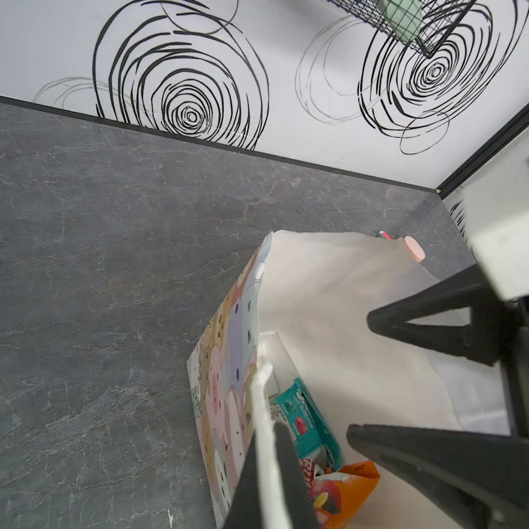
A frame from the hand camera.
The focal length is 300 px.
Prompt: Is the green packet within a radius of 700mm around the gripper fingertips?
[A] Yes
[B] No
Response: [A]

